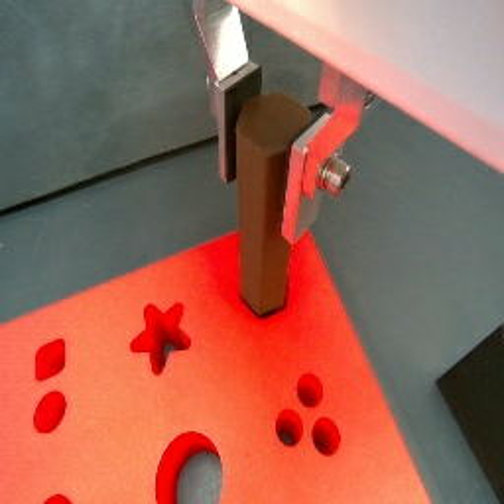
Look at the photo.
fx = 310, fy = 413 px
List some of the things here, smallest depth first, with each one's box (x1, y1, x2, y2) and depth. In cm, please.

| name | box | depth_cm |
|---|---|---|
| red board with holes | [0, 234, 429, 504] | 18.0 |
| black block | [437, 325, 504, 502] | 19.3 |

